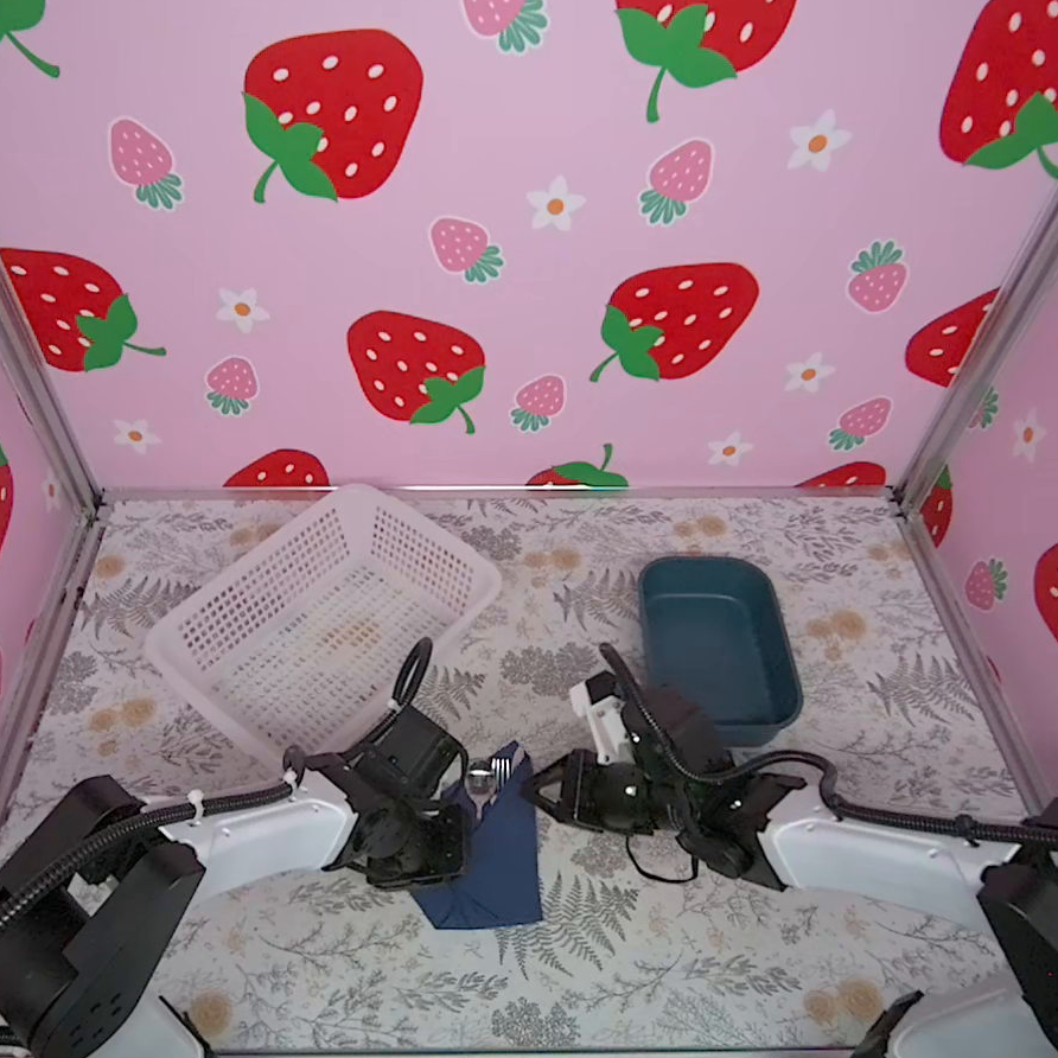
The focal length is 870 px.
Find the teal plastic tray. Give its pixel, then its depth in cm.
(718, 643), 110.8 cm
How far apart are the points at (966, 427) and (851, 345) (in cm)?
21.1
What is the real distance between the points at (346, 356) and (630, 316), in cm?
36.2
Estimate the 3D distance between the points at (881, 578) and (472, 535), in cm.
54.9
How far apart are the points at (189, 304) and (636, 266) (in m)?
0.541
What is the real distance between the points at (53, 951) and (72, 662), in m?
0.673
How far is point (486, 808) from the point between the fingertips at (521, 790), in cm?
8.8
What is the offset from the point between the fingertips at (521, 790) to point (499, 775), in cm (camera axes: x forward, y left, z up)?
9.5, 1.6, -0.6
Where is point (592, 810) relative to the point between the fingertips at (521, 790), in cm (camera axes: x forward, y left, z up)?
-8.6, -5.7, 0.3
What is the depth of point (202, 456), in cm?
122.3
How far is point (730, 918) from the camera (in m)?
0.865
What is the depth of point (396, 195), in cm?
95.2
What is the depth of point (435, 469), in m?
1.252
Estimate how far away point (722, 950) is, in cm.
84.3
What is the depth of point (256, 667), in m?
1.053
